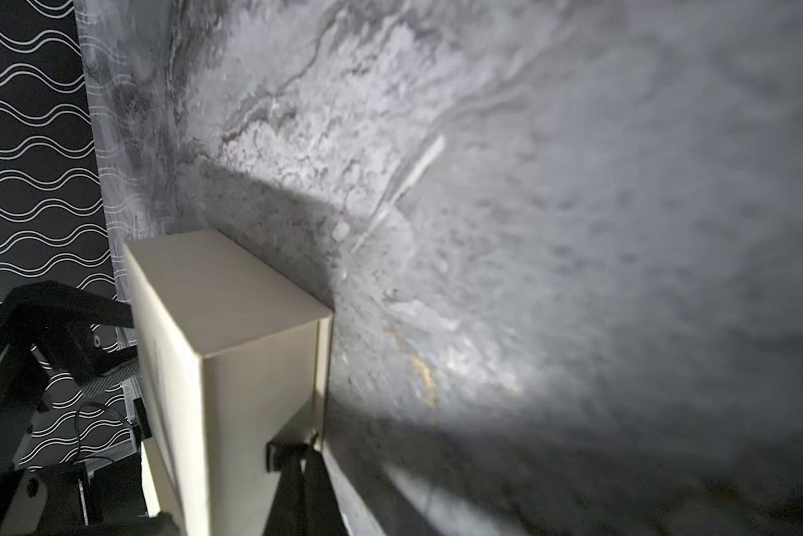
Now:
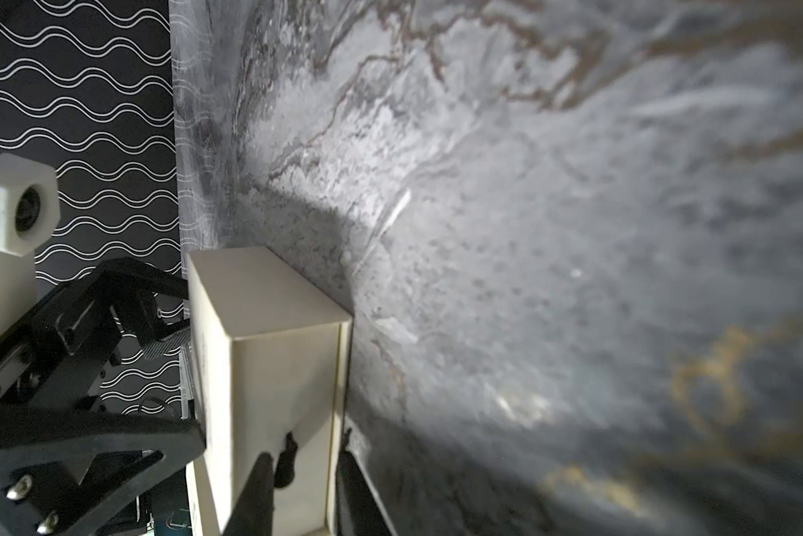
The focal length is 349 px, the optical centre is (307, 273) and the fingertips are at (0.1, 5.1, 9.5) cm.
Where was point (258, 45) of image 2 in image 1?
out of view
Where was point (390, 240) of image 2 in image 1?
[411, 204]
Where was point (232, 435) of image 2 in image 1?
[206, 462]
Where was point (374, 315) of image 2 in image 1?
[388, 299]
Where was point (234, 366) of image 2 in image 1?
[206, 386]
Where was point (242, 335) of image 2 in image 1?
[214, 351]
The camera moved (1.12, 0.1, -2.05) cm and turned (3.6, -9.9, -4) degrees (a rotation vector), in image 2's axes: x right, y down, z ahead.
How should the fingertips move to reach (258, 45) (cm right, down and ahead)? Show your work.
In image 1: out of view, so can't triangulate
Depth ≈ 15.1 cm
Right of the camera ≈ -2.1 cm
Down from the camera ≈ -9.2 cm
From the fingertips = (right, down, depth) − fingertips = (-2.1, -9.2, 15.1) − (0.1, 5.1, 9.5) = (-2.2, -14.3, 5.6) cm
Between the fingers? no
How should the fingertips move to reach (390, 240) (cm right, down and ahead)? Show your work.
In image 1: (411, 204)
Lens distortion: small
Corrected for the turn = (411, 204) rotated by (-3.6, 9.9, 4) degrees = (484, 233)
Shift in x = 484 − 390 = 94 px
Pixels from centre = 484 − 307 = 177 px
Depth = (focal length × move right − pixels from centre × move ahead) / shift = (349 × 1.12 − 177 × (-2.05)) / 94 = (390.88 − (-362.85)) / 94 = 753.73 / 94 = 8.0 cm
Right of the camera = (x − centre x) × depth / focal length = (390 − 307) × 8.0 / 349 = 1.9 cm
Down from the camera = (y − centre y) × depth / focal length = (240 − 273) × 8.0 / 349 = -0.8 cm
From the fingertips = (right, down, depth) − fingertips = (1.9, -0.8, 8.0) − (0.1, 5.1, 9.5) = (1.8, -5.9, -1.5) cm
Between the fingers? no
